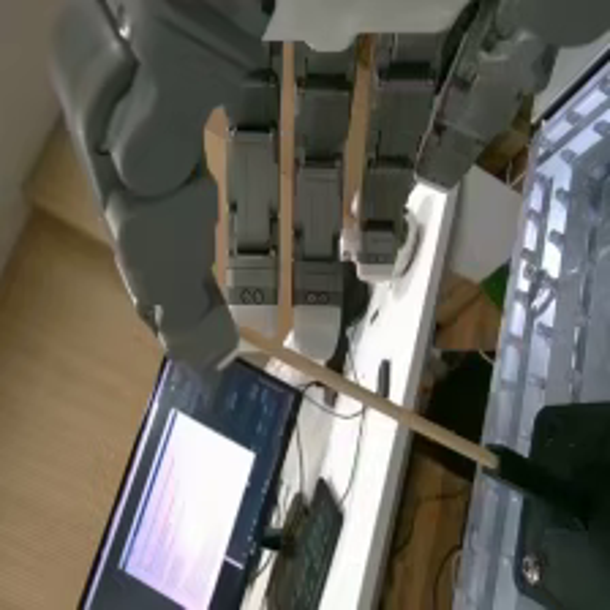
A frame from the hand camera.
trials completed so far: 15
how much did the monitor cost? can't tell from the photo
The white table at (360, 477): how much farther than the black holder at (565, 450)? 420 mm
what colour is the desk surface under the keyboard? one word white
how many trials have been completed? 15 trials
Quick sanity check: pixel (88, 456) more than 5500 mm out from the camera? no
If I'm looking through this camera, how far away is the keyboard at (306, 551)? 691 mm
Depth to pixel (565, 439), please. 177 mm
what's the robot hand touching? a thin wooden stick
